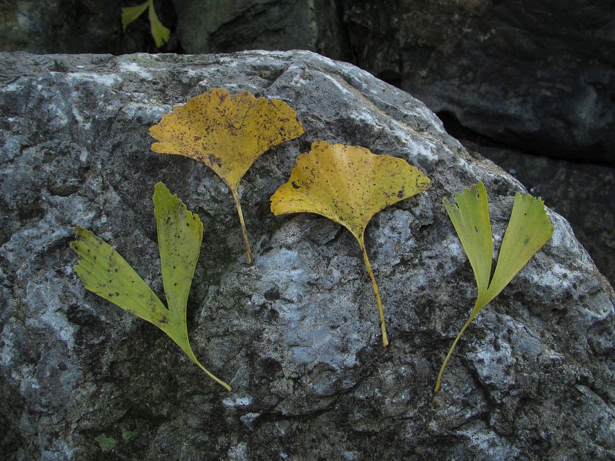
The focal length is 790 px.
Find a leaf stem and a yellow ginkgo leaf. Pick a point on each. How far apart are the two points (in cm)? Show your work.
Leaf stem: at (375, 291), depth ≈ 33.3 cm
Yellow ginkgo leaf: at (348, 190), depth ≈ 34.5 cm
Gap across the image ≈ 4.4 cm
Depth gap = 34.5 - 33.3 = 1.2 cm
Distance = √(gap across the image² + depth gap²) = √(4.4² + 1.2²) = 4.6 cm
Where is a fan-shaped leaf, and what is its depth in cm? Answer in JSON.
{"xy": [133, 288], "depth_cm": 33.7}
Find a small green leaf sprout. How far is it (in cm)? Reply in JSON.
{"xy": [482, 244], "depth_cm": 34.3}
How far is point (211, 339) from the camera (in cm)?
33.5
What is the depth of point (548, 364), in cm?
33.2
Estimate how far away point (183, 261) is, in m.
0.341
